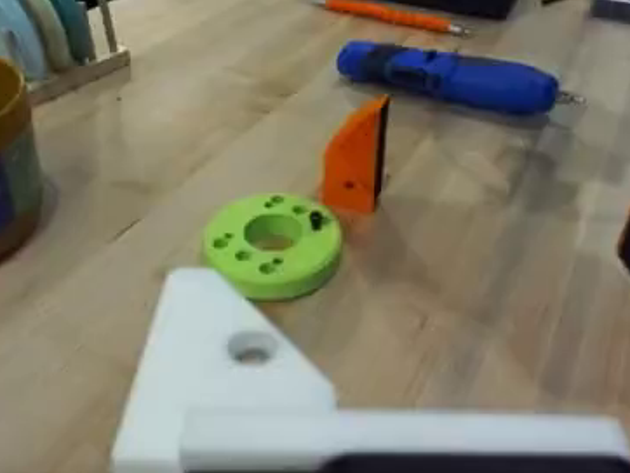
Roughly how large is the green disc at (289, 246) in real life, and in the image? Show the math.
Physical span ≈ 8.6 cm
Edges: (204, 246), (340, 246)
Span in pixels = 340 − 204 = 136 px
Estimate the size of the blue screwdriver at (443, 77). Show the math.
Physical span ≈ 23.8 cm
Edges: (337, 62), (580, 97)
Span in pixels = √((580 − 337)² + (97 − 62)²) = 246 px
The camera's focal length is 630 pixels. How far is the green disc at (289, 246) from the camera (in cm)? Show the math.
Distance from the camera = focal length × physical span ÷ span in pixels = 630 × 8.6 ÷ 136 = 39.8 cm
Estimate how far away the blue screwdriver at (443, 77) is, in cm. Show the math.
Distance from the camera = focal length × physical span ÷ span in pixels = 630 × 23.8 ÷ 246 = 61.0 cm
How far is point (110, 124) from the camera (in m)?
0.558
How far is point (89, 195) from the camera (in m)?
0.473
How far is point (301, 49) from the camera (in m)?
0.697
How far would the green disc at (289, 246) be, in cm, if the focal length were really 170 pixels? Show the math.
Distance from the camera = focal length × physical span ÷ span in pixels = 170 × 8.6 ÷ 136 = 10.8 cm
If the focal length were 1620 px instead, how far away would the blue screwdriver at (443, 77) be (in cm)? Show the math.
Distance from the camera = focal length × physical span ÷ span in pixels = 1620 × 23.8 ÷ 246 = 156.7 cm
